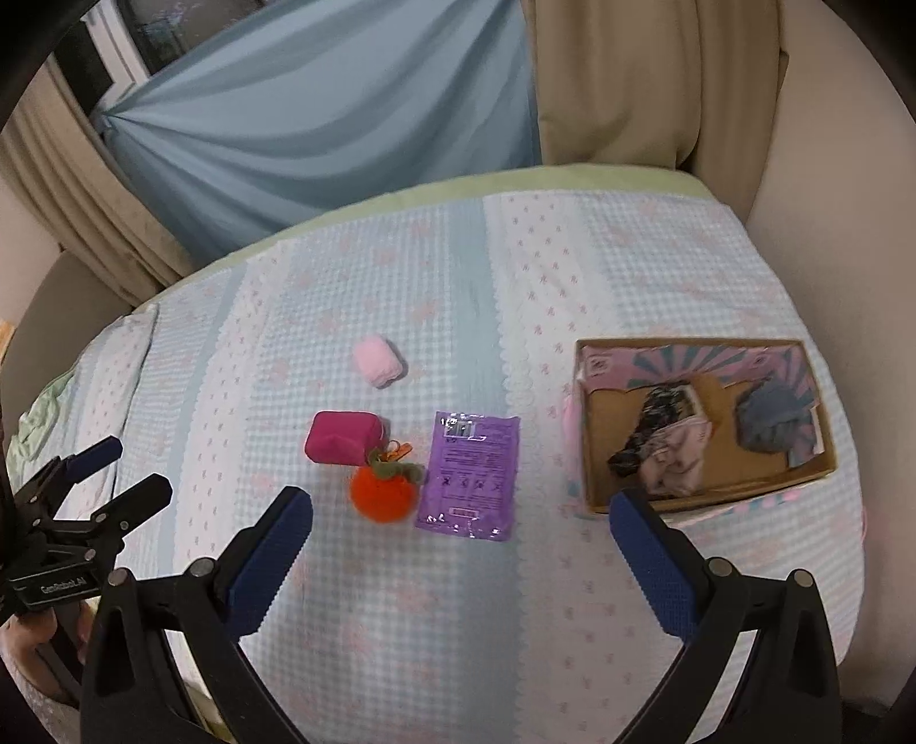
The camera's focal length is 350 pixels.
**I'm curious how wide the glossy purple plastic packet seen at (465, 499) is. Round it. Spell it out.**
Ten centimetres

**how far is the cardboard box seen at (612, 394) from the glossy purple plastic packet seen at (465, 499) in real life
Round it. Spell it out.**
Twenty-one centimetres

